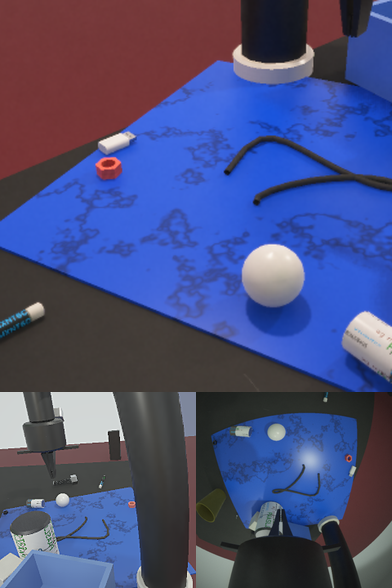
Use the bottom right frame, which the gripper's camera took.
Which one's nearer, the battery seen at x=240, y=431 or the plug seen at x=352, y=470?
The battery
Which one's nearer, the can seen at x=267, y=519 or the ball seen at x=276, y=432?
The ball
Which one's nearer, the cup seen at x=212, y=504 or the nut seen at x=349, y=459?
The cup
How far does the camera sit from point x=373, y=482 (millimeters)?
1421mm
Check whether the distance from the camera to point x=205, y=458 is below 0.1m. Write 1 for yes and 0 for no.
0
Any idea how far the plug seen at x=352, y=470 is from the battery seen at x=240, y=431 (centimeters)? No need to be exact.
32cm
